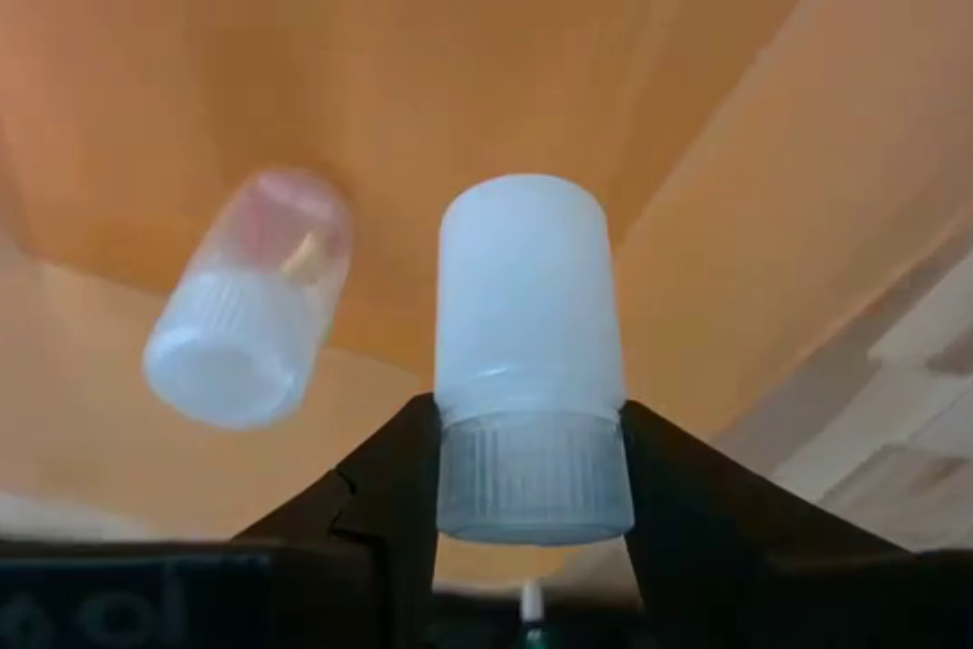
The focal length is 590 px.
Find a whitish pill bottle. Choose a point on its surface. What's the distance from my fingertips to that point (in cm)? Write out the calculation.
Where the fingertips would meet: at (536, 431), depth ≈ 11.0 cm
Whitish pill bottle: at (527, 289), depth ≈ 9.9 cm
Forward = object depth - fingertip depth = 9.9 - 11.0 = -1.1 cm
Right of the fingertips ≈ -0.2 cm
Down from the fingertips ≈ -2.6 cm
Distance = √(forward² + right² + down²) = √((-1.1)² + (-0.2)² + (-2.6)²) = 2.8 cm
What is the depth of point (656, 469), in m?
0.083
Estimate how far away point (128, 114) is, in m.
0.156
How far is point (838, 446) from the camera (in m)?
0.247
